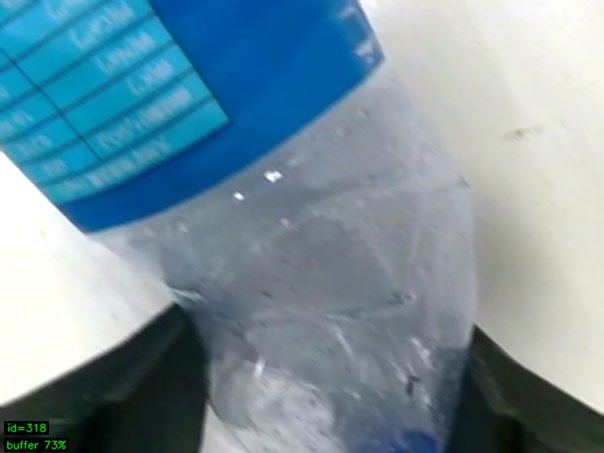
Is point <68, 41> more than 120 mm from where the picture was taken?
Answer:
no
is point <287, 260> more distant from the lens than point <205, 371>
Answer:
no
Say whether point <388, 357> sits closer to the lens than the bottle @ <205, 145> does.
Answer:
no
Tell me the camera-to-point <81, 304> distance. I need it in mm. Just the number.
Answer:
156
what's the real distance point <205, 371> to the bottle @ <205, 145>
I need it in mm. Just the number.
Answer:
56
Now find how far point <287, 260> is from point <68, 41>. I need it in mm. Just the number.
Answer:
46
